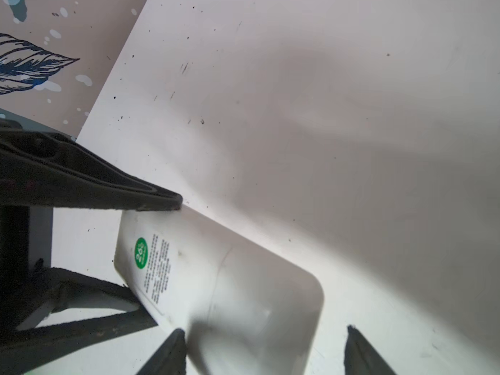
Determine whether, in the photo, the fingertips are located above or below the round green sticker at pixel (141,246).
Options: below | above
below
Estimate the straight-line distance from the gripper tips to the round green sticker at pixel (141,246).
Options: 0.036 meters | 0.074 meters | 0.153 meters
0.074 meters
